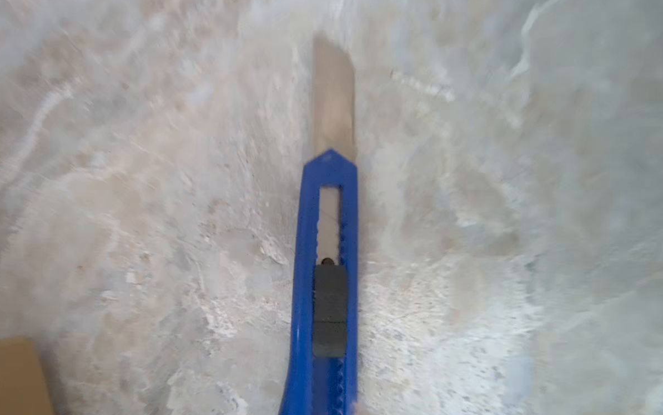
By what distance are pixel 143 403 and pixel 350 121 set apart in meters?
0.161

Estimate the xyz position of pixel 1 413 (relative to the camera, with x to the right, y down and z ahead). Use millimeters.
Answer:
(-146, 85, 133)

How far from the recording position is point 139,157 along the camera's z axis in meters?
0.178

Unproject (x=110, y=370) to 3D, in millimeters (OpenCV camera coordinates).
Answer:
(-112, 77, 166)

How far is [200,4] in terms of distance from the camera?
0.614 feet

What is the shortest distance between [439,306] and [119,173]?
0.537 ft

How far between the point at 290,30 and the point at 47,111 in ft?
0.448

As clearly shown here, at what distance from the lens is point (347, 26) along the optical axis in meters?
0.183

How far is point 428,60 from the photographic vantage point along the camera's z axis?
18.0 cm

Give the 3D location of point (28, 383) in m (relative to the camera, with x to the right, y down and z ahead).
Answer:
(-0.146, 0.079, 0.149)

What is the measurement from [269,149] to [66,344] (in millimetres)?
142

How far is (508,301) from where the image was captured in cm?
16.7

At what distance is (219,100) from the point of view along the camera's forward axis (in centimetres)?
18.1

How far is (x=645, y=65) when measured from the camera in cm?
17.7

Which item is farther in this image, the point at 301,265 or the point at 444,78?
the point at 444,78

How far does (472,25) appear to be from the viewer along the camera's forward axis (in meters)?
0.181

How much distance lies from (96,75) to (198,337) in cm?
14.0

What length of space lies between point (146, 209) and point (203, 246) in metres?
0.035

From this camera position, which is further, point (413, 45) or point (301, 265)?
point (413, 45)

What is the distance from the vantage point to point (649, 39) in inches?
7.02

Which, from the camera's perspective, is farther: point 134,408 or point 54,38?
point 54,38
